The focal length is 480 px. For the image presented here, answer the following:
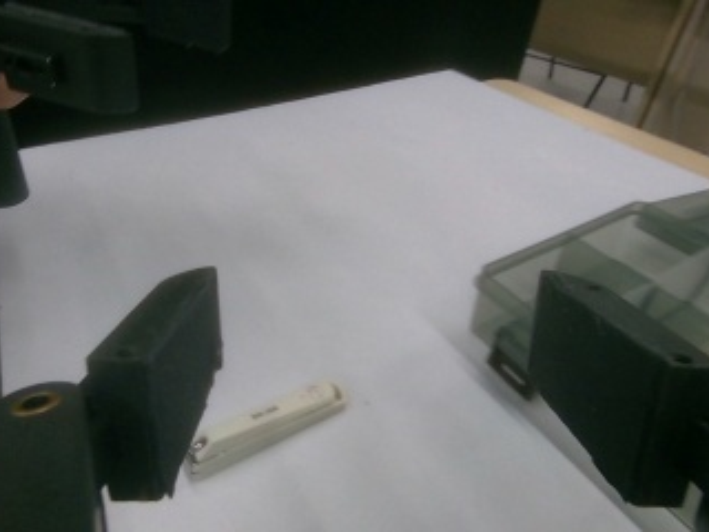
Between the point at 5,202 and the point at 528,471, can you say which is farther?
the point at 5,202

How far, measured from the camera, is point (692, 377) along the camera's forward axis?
6.9 cm

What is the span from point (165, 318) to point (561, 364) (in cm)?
7.2

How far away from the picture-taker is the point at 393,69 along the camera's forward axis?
1090 millimetres

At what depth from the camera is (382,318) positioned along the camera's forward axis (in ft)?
0.85

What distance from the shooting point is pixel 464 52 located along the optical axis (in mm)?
1193

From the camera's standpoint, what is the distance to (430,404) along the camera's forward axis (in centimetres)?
21.8

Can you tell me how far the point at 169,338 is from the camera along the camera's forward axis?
7.1cm

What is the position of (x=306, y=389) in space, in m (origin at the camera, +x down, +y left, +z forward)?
(0.056, 0.022, 0.219)

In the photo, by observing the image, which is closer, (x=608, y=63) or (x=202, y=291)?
(x=202, y=291)

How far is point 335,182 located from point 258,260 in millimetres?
105

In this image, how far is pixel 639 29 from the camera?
148.3 cm

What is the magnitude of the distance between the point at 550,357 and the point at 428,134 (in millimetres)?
373

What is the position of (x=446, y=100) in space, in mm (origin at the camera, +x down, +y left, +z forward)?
(-171, -94, 502)

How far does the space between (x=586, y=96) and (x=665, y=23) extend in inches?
33.28

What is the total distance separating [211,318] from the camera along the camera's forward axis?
0.09 metres

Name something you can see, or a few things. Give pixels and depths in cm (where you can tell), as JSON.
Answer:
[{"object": "box", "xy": [661, 273]}, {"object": "nail clipper", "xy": [264, 426], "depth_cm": 20.4}]

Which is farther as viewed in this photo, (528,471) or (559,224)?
(559,224)
